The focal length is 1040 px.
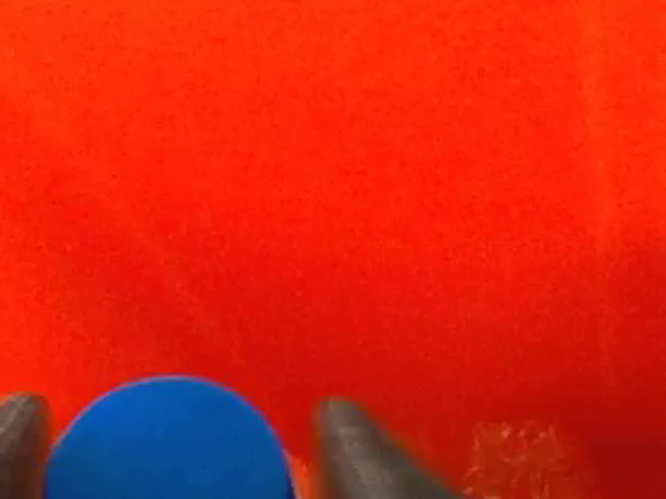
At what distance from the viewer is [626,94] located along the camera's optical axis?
1.119ft

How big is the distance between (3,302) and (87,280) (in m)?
0.046

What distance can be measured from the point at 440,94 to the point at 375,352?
0.467ft

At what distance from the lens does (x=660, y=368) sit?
1.364 ft

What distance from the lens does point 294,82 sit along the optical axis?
33.9cm

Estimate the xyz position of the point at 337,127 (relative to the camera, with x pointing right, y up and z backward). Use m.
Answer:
(0.001, 0.041, -0.356)

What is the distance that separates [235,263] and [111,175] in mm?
66

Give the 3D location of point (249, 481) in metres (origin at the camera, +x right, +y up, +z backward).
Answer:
(-0.011, -0.029, -0.130)

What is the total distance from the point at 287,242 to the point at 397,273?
47 mm

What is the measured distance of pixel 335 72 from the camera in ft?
1.106

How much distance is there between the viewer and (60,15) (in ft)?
1.027

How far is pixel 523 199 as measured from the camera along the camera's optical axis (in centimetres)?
38.3

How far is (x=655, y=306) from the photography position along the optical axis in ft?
1.299

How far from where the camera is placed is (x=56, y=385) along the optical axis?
366 millimetres

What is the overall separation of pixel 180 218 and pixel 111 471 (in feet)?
0.863

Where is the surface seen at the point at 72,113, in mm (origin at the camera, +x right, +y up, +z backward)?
(-88, 46, -343)

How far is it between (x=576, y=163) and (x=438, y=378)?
0.130m

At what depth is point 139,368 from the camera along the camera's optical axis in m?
0.415
